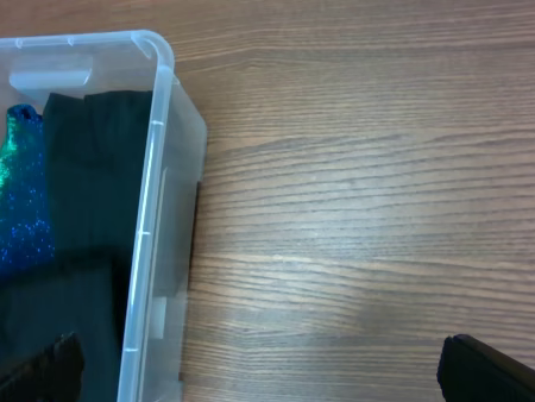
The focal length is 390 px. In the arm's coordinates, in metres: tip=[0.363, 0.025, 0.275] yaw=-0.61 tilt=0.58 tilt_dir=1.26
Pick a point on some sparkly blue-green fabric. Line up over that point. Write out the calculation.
Sparkly blue-green fabric: pixel (8, 202)
Going straight down, the gripper lands at: (319, 283)
Gap right in the image ~ -0.324 m
Gap up in the image ~ 0.082 m
Image right, in the arm's axes = (cos(yaw), sin(yaw)) = (cos(-0.61), sin(-0.61)) = (0.820, -0.573)
Image up, in the arm's axes = (-sin(yaw), cos(yaw)) = (0.573, 0.820)
Move = gap right * image right + gap up * image up = -0.324 * (0.820, -0.573) + 0.082 * (0.573, 0.820) = (-0.219, 0.253) m
Target = tip + move = (0.363, 0.025) + (-0.219, 0.253) = (0.144, 0.278) m
Distance to move = sqrt((-0.219)**2 + 0.253**2) = 0.335 m
Lined up before the move (within 0.02 m)? 0.335 >= 0.02, so no
